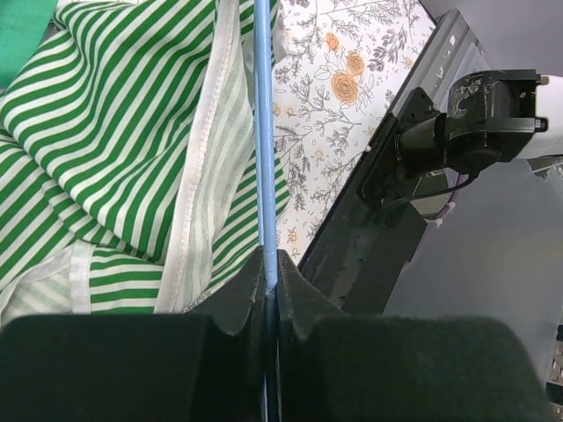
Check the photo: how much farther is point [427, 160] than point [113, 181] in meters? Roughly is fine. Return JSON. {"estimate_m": 0.19}
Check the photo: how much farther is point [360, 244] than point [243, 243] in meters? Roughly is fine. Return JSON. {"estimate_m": 0.09}
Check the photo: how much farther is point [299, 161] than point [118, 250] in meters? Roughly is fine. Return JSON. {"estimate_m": 0.15}
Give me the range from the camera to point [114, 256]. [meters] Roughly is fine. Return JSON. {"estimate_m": 0.20}
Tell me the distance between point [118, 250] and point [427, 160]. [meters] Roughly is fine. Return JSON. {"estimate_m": 0.34}
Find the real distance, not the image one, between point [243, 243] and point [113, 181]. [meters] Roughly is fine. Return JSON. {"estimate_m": 0.12}
